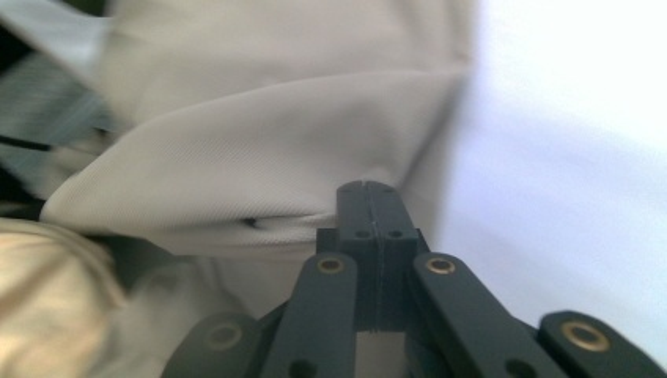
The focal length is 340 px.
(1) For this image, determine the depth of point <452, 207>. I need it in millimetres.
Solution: 127 mm
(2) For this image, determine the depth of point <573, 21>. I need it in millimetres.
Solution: 157 mm
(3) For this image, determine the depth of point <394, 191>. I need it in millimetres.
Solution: 98 mm
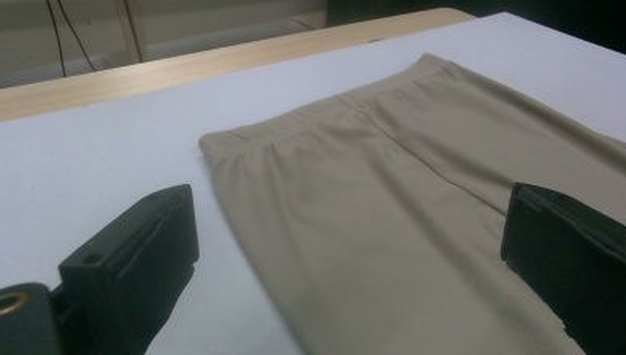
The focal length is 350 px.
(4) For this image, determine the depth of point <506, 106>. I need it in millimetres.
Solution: 325 mm
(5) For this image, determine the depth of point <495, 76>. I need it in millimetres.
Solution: 371 mm
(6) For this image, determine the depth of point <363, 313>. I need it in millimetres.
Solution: 165 mm
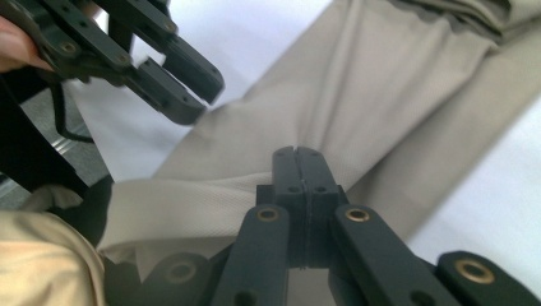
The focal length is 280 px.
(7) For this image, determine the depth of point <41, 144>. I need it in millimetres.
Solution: 379 mm
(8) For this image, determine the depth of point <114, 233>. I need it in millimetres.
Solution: 137 mm
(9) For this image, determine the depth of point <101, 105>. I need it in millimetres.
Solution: 228 mm
